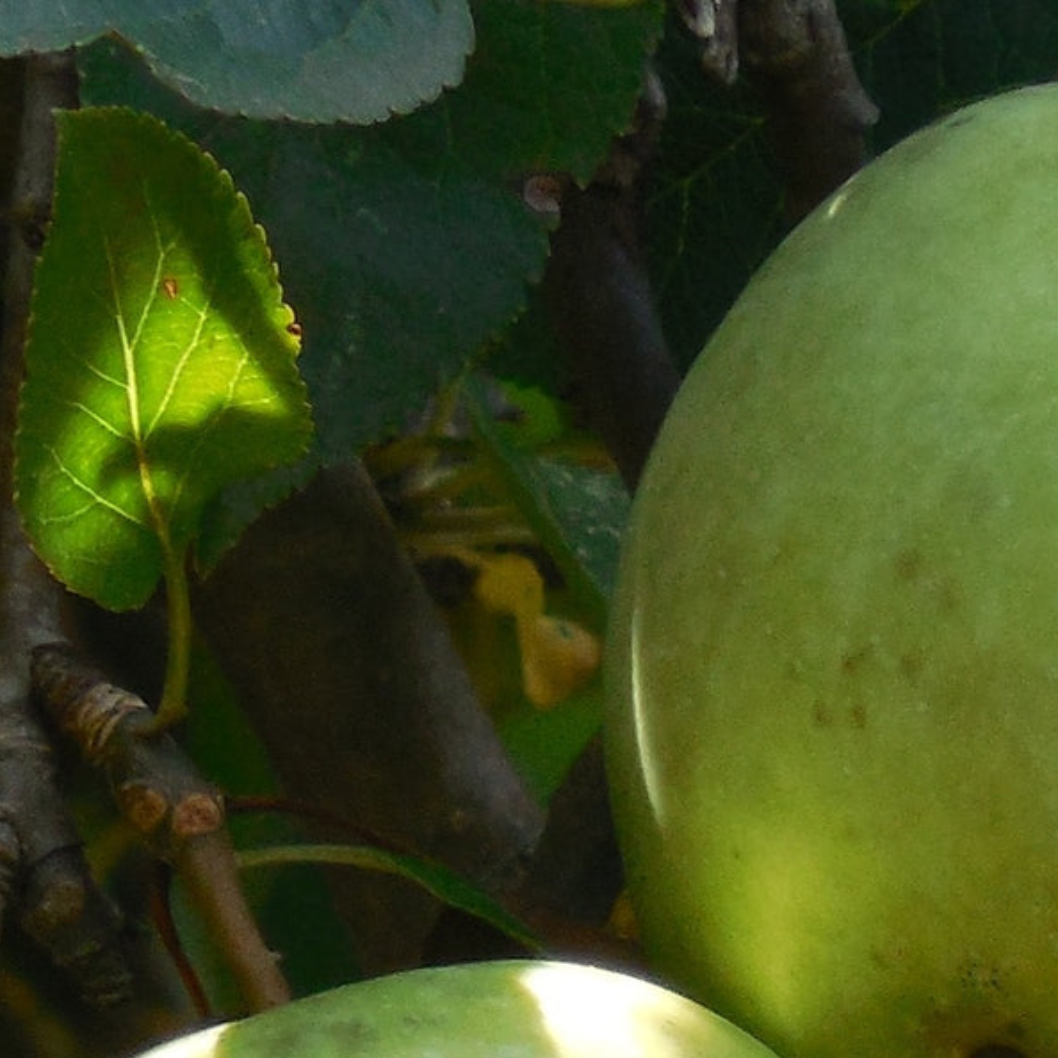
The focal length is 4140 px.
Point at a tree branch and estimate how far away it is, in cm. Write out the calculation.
Pixel: (364, 700)
Edge pixels: (276, 506), (435, 918)
Apparent span = √((435 − 276)² + (918 − 506)²) = 442 px
Physical span ≈ 3.6 cm
Distance from the camera = focal length × physical span / apparent span = 4140 × 3.6 / 442 = 33.7 cm
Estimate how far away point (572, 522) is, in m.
0.342
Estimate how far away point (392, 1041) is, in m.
0.241
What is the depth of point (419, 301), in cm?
28.1
